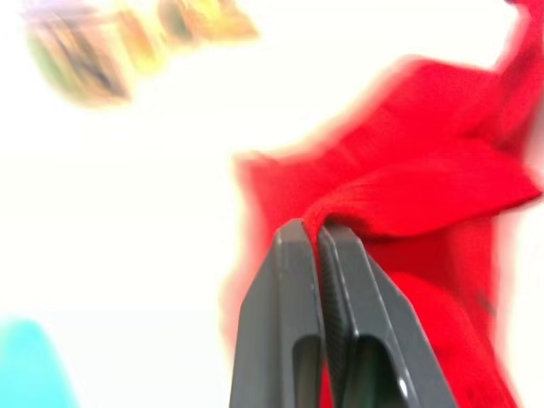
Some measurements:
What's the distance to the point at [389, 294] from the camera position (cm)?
6.5 cm
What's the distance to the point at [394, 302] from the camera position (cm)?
6.4 cm
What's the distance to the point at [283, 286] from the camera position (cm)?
6.4 cm
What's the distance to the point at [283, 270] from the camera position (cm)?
6.7 cm
